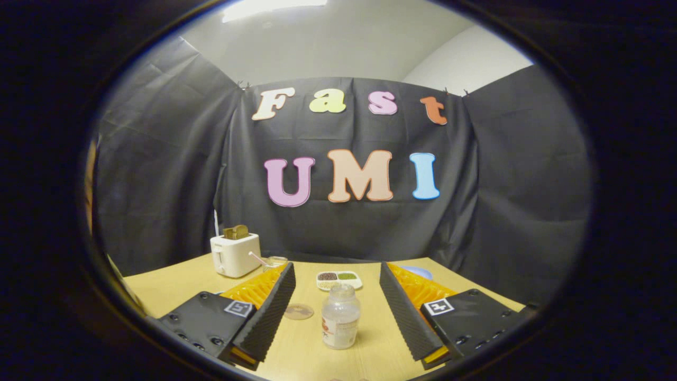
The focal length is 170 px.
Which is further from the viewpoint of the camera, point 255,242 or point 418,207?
point 418,207

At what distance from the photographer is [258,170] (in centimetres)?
92.1

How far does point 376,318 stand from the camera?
12.65 inches

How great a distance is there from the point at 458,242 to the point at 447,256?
0.341ft

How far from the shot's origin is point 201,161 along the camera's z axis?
738 millimetres

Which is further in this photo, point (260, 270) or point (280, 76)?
point (280, 76)

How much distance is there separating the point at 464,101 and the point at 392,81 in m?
0.559

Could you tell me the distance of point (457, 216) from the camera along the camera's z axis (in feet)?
2.595

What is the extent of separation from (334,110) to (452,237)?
1085 mm

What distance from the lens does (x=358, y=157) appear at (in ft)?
2.911

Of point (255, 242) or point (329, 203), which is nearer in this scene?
point (255, 242)

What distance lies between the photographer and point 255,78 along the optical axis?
0.925 metres

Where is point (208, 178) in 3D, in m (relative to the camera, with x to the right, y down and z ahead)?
(-0.802, -0.131, 0.806)

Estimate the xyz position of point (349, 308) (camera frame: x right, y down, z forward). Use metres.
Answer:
(0.010, 0.188, 0.205)

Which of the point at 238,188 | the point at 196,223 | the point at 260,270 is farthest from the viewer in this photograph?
the point at 238,188

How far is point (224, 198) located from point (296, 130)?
65.4cm

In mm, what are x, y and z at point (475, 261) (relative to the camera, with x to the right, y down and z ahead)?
(756, 421, 699)

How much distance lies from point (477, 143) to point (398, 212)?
72.8cm

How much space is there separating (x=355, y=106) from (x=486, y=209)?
3.384ft

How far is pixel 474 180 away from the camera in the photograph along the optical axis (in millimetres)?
771

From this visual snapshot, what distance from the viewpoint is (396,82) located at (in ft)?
3.145

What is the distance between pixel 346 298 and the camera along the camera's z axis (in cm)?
20.7

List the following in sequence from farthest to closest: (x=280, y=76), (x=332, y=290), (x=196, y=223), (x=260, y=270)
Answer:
1. (x=280, y=76)
2. (x=196, y=223)
3. (x=260, y=270)
4. (x=332, y=290)
